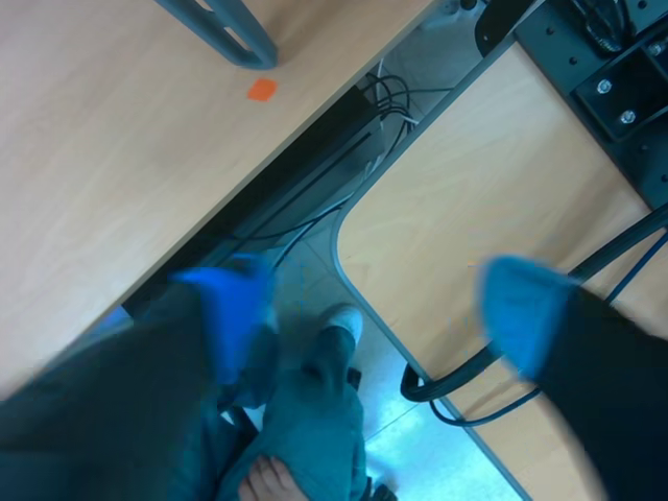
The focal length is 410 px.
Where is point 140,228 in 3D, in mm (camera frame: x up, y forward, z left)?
(31, 415, 200)

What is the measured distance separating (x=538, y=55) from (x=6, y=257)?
0.548m

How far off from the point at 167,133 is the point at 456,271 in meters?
0.302

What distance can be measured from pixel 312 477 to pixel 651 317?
1.585 feet

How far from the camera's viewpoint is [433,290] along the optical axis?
36.9 centimetres

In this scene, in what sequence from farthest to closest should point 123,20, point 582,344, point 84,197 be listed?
point 84,197 > point 123,20 > point 582,344

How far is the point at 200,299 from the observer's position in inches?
4.04

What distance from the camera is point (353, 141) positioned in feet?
1.862

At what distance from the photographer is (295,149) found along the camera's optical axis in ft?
1.727

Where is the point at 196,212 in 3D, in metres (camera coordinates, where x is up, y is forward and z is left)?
(0.046, 0.406, 0.139)

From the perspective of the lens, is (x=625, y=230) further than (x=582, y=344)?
Yes

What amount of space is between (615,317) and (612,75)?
31.0 centimetres

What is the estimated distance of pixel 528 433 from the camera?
0.370 meters

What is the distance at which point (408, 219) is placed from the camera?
0.362m

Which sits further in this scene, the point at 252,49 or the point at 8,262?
the point at 8,262

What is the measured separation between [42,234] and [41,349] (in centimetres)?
13.0

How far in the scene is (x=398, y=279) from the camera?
0.371 metres

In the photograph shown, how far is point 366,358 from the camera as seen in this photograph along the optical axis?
3.784 ft

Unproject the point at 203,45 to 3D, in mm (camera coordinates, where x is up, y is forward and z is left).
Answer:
(197, 375, 124)

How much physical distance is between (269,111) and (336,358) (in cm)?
55.8

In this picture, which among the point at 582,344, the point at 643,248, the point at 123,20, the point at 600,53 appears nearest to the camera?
the point at 582,344

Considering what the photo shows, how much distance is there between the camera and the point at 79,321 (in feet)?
1.451
